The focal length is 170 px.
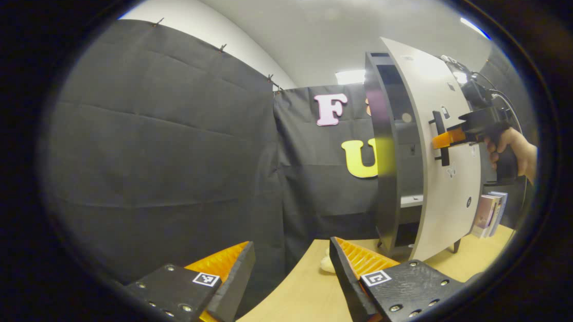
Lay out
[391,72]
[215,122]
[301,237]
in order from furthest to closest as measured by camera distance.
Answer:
1. [301,237]
2. [215,122]
3. [391,72]

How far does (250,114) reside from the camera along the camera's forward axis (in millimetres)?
1382

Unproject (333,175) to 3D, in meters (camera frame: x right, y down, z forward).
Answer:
(0.435, 0.157, 1.481)

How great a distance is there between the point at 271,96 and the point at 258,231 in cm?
162.0

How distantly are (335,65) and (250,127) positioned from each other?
10.129ft

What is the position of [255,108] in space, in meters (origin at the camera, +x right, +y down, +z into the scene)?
(-0.298, -0.558, 1.464)

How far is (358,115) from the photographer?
156.9 centimetres

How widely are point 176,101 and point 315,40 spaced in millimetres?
3032

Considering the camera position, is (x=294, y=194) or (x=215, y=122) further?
(x=294, y=194)

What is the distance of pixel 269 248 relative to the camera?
1.248 meters

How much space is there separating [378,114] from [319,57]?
3.172 meters

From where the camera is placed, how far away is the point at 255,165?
1356 mm

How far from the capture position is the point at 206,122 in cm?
93.9

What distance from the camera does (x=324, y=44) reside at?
243.2 centimetres

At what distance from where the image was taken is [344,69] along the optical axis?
10.360 ft

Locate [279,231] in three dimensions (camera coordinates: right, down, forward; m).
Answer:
(-0.068, 0.750, 1.408)

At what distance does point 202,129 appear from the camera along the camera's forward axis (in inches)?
35.86

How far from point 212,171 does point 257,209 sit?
531mm

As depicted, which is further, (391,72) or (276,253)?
(276,253)

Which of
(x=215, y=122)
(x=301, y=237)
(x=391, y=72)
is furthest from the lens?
(x=301, y=237)

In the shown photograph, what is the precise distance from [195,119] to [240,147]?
1.457ft

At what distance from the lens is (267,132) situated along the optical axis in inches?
63.69

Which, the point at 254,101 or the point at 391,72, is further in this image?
the point at 254,101
